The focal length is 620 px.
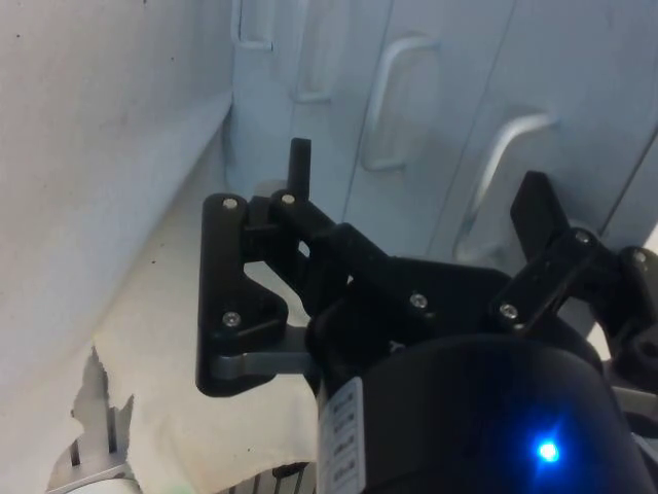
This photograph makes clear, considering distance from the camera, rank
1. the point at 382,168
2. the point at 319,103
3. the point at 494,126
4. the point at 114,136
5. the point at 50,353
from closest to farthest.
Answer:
the point at 494,126
the point at 382,168
the point at 319,103
the point at 114,136
the point at 50,353

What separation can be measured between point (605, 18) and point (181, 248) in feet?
1.417

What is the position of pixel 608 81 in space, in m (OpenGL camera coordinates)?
(0.091, 0.058, -0.208)

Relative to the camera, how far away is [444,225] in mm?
301

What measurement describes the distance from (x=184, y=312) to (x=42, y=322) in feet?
0.434

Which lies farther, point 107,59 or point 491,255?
point 107,59

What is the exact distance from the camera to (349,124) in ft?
1.165

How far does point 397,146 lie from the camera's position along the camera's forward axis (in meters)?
0.315

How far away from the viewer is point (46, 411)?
23.55 inches

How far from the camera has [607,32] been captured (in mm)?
204

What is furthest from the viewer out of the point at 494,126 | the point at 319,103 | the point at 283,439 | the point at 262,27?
the point at 283,439

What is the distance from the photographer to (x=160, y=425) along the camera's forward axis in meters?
0.703

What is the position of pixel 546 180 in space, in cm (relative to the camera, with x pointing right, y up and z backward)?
(7.8, 2.8, -22.9)

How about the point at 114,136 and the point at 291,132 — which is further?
the point at 114,136

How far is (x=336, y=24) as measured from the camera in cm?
34.0

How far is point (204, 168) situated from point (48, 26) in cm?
15.7

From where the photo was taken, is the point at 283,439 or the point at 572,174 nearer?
the point at 572,174

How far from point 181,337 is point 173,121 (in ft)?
0.814

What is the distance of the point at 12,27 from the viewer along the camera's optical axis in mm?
389

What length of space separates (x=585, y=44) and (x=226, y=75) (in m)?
0.324

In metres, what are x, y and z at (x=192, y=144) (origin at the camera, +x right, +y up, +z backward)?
(-0.108, 0.088, -0.489)

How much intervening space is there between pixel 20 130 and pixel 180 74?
0.117 metres

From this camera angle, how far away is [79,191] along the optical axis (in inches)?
18.83
